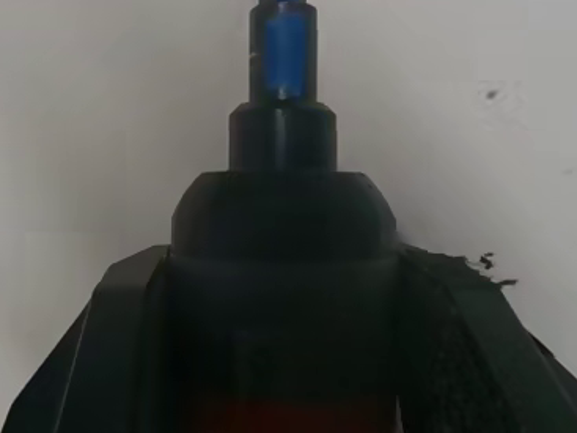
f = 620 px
Question: Which of the spot at column 65, row 129 and the electric screwdriver at column 282, row 350 is the camera farther from?
Answer: The spot at column 65, row 129

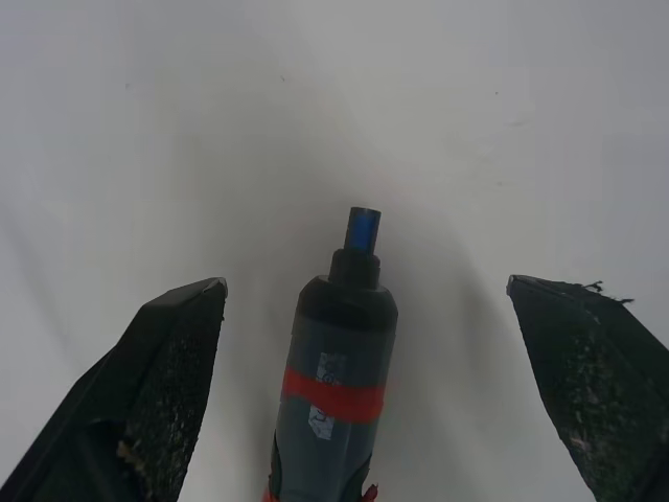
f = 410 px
Question: Which of the electric screwdriver at column 335, row 397 and the spot at column 371, row 172 is the camera farther from?
Answer: The spot at column 371, row 172

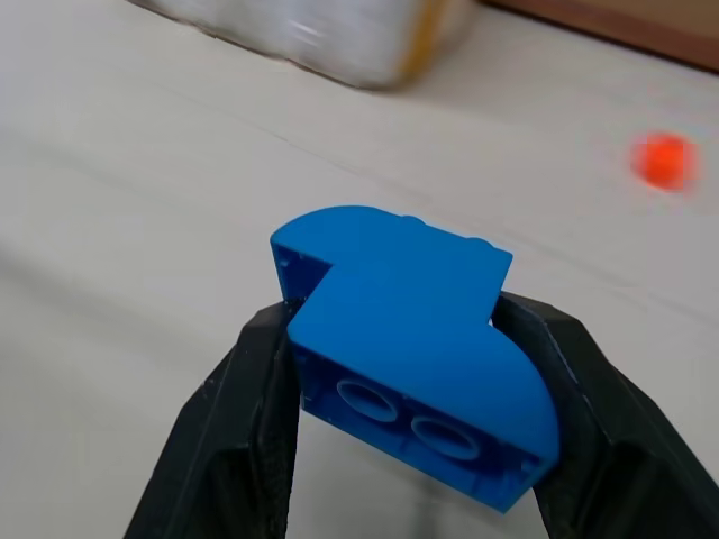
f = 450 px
Question: Which of the blue block at column 393, row 282 and the spot at column 410, row 197 is the camera farther from?
Answer: The spot at column 410, row 197

